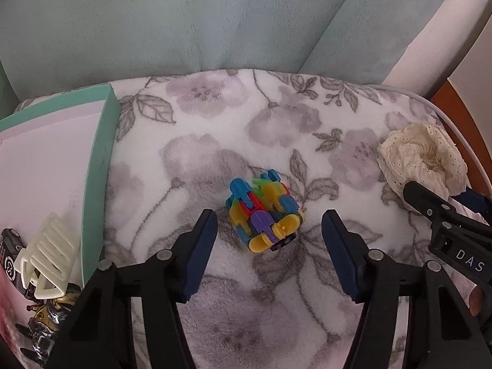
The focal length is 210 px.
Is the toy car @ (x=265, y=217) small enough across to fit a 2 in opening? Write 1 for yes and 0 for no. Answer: 1
